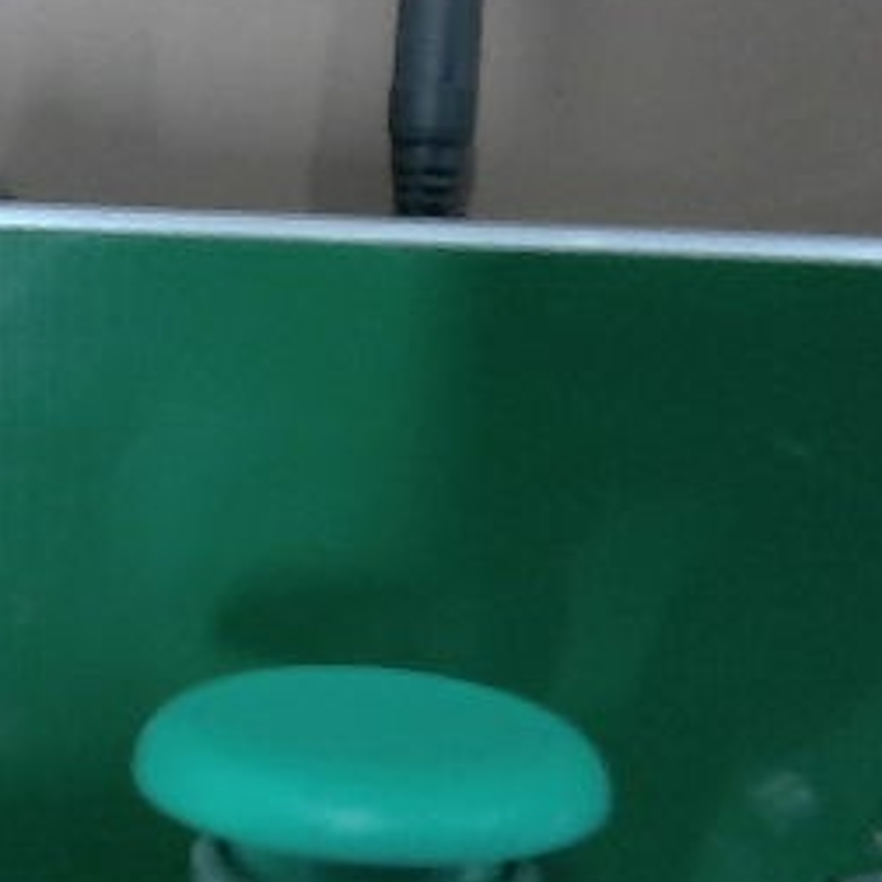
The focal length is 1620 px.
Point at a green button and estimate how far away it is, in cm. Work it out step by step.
Location: (372, 768)
Edges: (138, 773), (600, 766)
Span in pixels = √((600 − 138)² + (773 − 766)²) = 462 px
Physical span ≈ 3.9 cm
Distance = focal length × physical span ÷ span in pixels = 1620 × 3.9 ÷ 462 = 13.7 cm
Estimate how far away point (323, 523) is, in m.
0.15
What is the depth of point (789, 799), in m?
0.17
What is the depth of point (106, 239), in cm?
14.6
